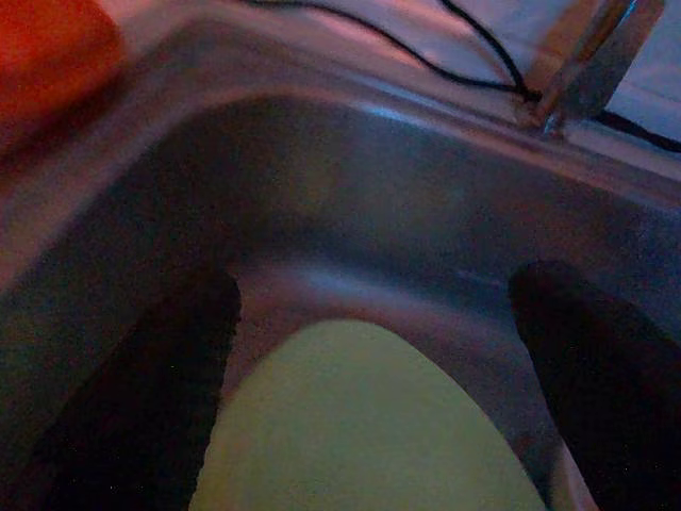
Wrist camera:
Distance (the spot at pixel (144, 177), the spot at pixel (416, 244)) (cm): 19.4
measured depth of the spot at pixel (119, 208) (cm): 16.7
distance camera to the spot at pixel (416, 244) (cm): 31.4
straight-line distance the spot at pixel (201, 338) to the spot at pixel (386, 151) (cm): 21.3
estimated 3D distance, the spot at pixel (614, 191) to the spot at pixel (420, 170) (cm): 12.8
